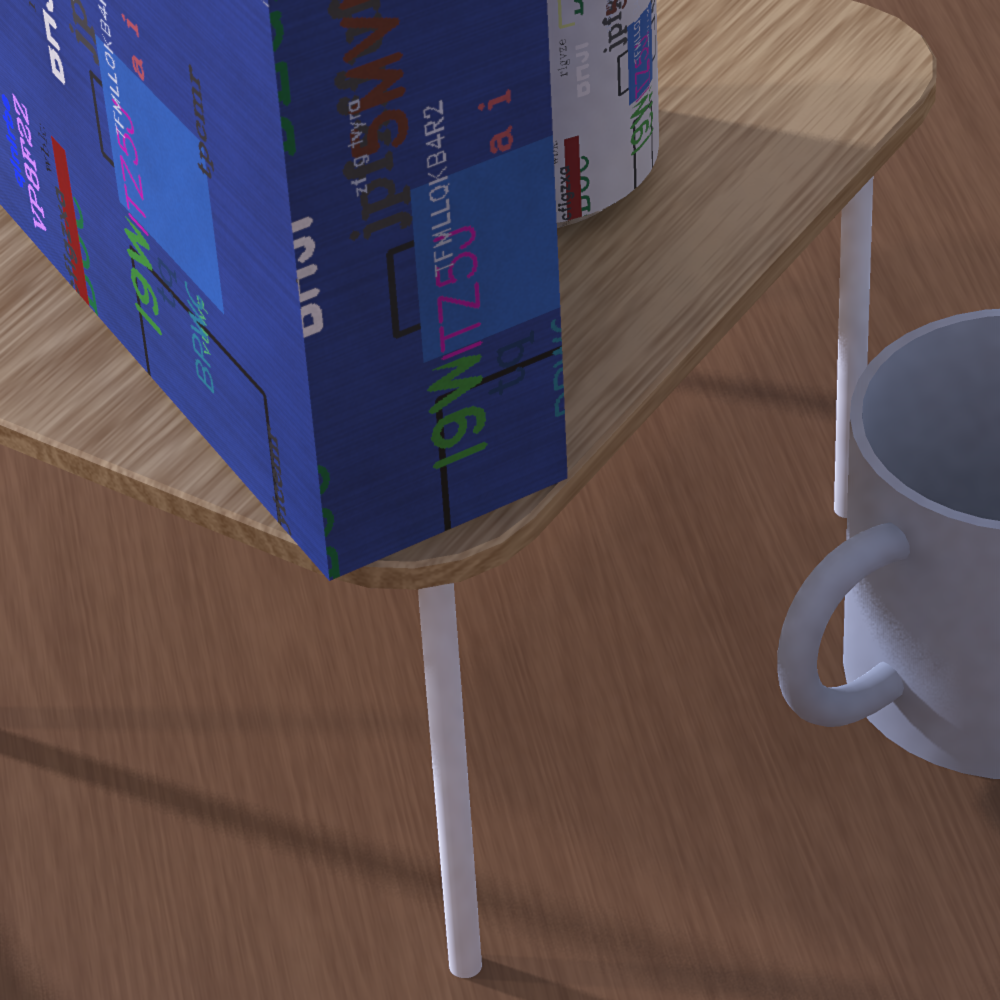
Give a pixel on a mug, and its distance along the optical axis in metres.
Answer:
(915, 555), 0.827 metres

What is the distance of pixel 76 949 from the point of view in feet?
2.730

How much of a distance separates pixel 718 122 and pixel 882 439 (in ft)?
0.331

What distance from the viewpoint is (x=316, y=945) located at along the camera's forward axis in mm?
829

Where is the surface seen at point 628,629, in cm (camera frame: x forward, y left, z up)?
(91.1, -3.5, -3.5)

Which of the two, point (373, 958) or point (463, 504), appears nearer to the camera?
point (463, 504)

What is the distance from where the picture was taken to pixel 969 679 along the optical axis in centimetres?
84.2

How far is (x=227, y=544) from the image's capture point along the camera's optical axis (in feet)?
3.100

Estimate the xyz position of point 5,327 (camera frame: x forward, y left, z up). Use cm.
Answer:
(77.9, 11.4, 4.0)

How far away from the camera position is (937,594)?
2.723ft

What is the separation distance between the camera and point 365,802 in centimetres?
86.6

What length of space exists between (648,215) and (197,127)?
0.161 meters

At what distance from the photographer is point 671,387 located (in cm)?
76.0

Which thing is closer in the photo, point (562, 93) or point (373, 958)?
point (562, 93)

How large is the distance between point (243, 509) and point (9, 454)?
26.8cm

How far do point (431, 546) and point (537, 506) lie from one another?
2.6 centimetres

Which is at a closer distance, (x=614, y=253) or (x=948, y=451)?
(x=614, y=253)

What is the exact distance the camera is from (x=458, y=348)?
0.689m
